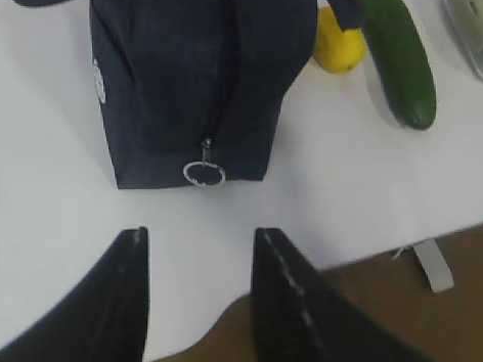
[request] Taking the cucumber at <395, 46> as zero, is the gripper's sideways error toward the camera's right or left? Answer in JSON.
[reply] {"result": "left"}
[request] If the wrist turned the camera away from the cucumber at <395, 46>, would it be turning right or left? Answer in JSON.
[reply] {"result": "left"}
